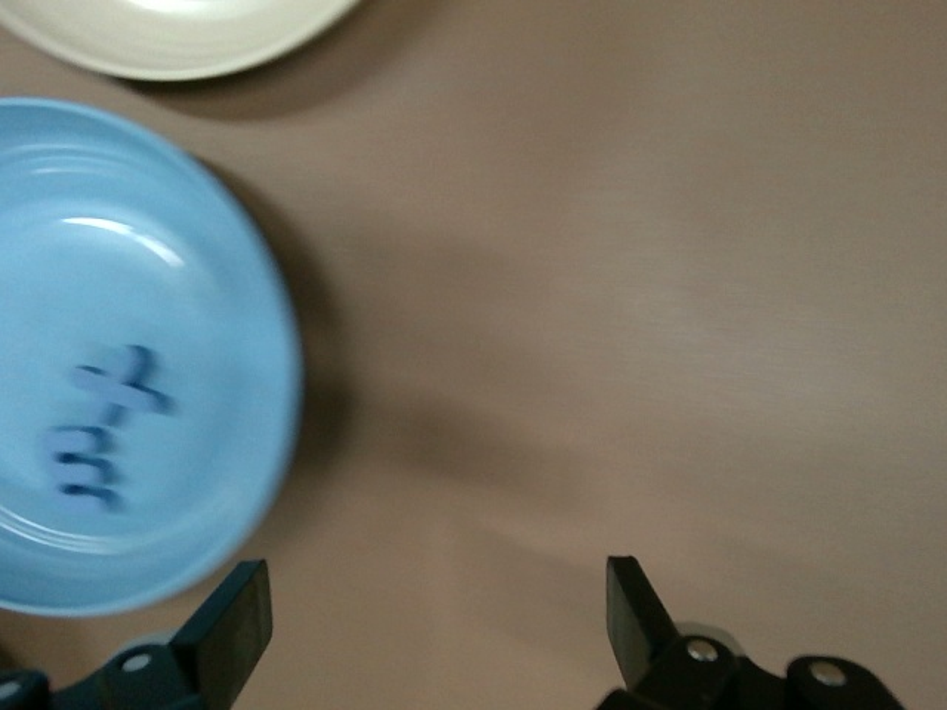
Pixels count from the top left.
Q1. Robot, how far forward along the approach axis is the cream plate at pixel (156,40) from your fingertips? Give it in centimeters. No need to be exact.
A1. Around 6 cm to go.

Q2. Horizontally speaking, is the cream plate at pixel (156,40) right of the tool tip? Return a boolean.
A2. false

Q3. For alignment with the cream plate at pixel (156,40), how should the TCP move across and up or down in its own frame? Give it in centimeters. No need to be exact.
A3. Shift 11 cm left and 17 cm up.

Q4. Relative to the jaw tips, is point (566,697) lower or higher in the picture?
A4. Point (566,697) is lower in the picture.

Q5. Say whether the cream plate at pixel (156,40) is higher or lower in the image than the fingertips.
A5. The cream plate at pixel (156,40) is higher in the image.

